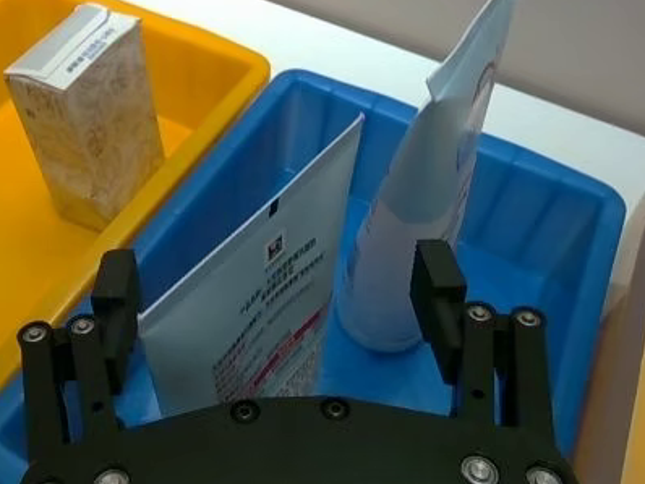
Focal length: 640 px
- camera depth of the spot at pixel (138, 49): 294 millimetres
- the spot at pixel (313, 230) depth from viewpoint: 156 millimetres
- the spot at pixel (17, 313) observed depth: 305 millimetres
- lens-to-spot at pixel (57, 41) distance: 269 millimetres
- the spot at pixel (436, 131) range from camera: 185 millimetres
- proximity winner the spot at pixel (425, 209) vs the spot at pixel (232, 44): the spot at pixel (425, 209)
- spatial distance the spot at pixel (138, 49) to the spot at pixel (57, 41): 39 millimetres
